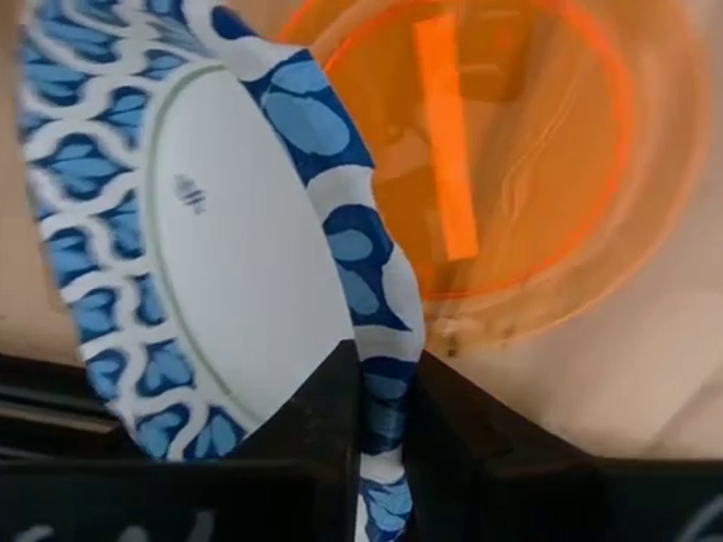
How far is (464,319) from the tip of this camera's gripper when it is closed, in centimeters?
12.3

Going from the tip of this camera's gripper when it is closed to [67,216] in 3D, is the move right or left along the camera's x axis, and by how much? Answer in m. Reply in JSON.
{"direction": "left", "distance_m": 0.100}

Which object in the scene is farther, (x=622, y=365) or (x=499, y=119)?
(x=622, y=365)

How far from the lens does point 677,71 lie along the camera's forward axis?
0.550ft

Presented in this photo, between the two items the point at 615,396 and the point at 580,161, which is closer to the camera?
the point at 580,161

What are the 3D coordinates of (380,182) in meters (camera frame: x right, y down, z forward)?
(0.007, -0.034, 0.191)

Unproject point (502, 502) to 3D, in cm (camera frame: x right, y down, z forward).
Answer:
(1.6, 2.7, 5.7)

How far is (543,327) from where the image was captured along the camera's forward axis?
0.227 m

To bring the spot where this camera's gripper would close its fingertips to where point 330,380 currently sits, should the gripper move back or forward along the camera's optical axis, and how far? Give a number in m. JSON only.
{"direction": "back", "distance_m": 0.027}

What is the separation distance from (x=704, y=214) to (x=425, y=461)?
175 millimetres

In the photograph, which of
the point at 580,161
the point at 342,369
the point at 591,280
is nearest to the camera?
the point at 342,369

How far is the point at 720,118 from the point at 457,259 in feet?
0.338

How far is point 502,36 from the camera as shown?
0.532ft

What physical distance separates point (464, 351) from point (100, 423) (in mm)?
192

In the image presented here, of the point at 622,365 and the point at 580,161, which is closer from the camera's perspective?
the point at 580,161

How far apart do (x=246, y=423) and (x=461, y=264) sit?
4.30 inches

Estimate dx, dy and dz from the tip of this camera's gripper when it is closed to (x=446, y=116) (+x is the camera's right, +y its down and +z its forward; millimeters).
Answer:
(26, -74, 67)

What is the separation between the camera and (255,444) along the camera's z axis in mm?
60

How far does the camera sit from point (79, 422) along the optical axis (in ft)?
0.815

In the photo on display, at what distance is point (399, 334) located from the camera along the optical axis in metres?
0.084

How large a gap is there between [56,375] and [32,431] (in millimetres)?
38

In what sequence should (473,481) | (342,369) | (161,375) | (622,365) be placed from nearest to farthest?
(473,481) < (342,369) < (161,375) < (622,365)

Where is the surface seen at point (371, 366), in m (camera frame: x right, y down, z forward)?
(0.002, 0.017, 0.087)

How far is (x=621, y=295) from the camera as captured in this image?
218 mm

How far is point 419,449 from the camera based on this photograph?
0.286 ft

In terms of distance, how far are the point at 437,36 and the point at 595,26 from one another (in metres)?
0.050

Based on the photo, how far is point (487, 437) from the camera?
0.211 feet
